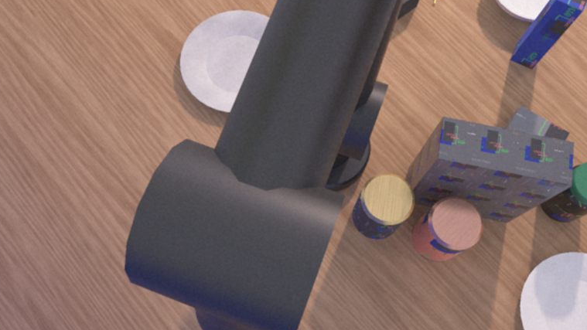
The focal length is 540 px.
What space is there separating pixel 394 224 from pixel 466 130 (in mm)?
157

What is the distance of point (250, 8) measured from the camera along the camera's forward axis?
96.1cm

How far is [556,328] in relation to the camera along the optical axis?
2.570 feet

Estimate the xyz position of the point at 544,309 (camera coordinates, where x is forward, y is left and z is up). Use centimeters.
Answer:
(79.2, -37.0, -21.3)

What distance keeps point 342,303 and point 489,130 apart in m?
0.326

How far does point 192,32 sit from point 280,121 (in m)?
0.640

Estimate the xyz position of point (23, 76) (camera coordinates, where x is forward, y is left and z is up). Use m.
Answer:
(0.912, 0.461, 0.151)

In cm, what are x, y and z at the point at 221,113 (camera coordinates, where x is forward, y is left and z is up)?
(89.4, 12.0, 8.6)

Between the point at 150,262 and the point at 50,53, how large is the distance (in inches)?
28.85

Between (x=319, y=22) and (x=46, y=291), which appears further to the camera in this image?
(x=46, y=291)

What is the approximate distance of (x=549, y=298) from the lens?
2.616 ft

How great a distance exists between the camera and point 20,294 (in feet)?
2.602

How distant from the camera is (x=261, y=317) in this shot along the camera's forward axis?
0.323 m

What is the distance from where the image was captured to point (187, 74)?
35.41 inches

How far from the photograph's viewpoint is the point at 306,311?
0.790 metres

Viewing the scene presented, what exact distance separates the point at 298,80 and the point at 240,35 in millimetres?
626

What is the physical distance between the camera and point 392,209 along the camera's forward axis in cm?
73.0

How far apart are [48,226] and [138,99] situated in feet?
0.819

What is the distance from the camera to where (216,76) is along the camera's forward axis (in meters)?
0.911
